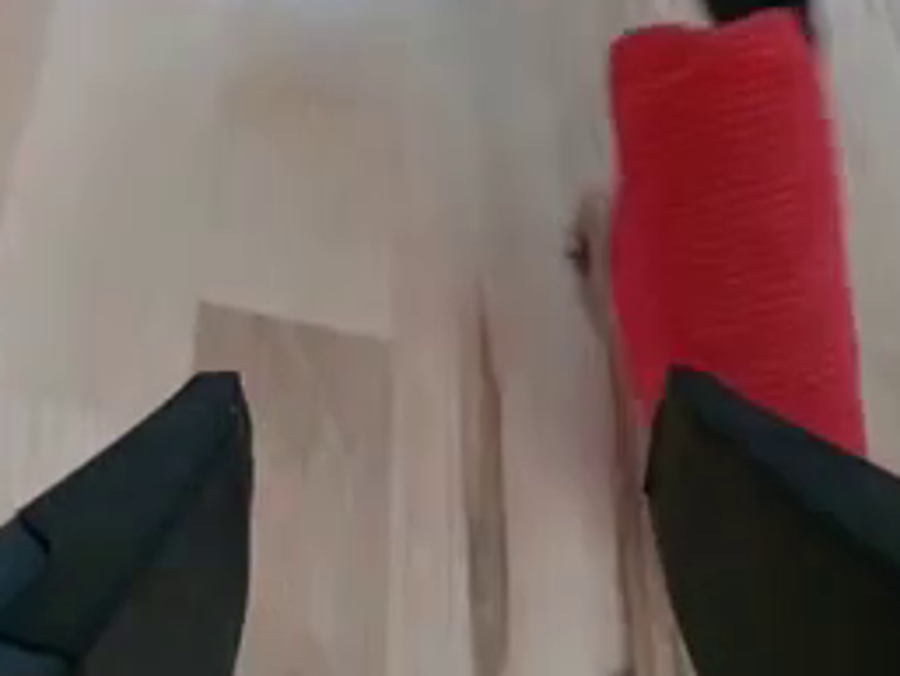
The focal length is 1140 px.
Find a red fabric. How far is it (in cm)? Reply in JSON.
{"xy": [733, 309], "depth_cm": 20.7}
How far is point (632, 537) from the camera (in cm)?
24.2
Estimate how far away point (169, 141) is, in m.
0.262
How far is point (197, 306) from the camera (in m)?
0.241
